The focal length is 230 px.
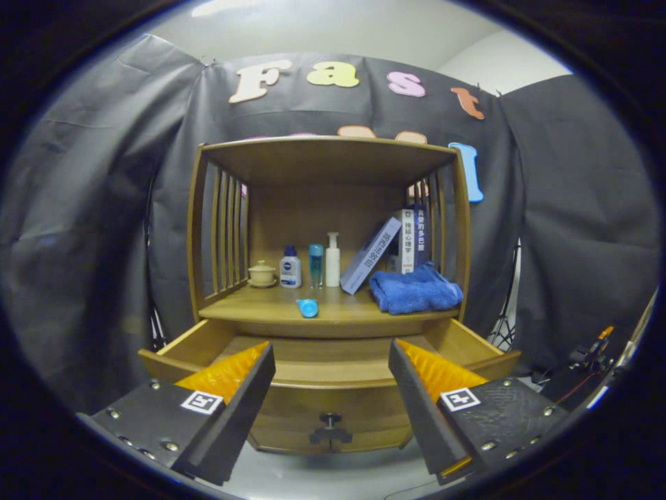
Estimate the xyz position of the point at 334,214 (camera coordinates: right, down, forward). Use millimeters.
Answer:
(6, -134, 736)

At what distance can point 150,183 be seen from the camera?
57.9 centimetres

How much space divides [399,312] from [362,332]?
0.574 ft

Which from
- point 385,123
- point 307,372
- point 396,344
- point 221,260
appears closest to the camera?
point 396,344

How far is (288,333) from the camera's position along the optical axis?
52.5cm

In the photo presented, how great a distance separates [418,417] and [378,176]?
647mm

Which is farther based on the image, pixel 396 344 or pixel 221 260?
pixel 221 260

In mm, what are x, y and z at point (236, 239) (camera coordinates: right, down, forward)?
(-285, -39, 634)

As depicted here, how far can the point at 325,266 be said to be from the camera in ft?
2.377

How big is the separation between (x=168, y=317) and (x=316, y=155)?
767 millimetres

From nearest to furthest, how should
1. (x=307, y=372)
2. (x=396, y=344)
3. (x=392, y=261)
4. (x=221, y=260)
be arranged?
(x=396, y=344) → (x=307, y=372) → (x=221, y=260) → (x=392, y=261)

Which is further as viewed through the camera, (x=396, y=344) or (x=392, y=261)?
(x=392, y=261)

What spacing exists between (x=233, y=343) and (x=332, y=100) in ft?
3.420

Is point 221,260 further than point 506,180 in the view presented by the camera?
No

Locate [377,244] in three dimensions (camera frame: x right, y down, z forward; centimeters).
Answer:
(11.3, -1.8, 57.5)

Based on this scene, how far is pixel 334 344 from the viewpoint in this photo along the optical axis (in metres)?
0.502

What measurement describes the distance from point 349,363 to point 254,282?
0.378 meters

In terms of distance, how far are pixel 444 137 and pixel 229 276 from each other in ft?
3.351

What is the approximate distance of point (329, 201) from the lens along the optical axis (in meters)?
0.734

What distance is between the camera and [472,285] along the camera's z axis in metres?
0.804

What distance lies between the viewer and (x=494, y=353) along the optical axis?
255mm

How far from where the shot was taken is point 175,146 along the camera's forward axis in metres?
0.617

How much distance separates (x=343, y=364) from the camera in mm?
412
